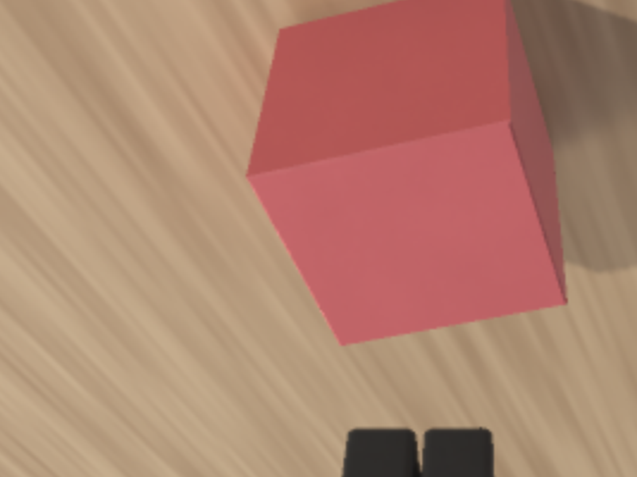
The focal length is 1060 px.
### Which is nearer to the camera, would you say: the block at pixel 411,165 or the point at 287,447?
the block at pixel 411,165

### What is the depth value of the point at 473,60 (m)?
0.15 m

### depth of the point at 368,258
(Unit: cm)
15 cm

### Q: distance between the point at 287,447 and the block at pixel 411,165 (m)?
0.13 m

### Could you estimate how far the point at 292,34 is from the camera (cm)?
17 cm

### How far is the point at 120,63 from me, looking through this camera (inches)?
7 in

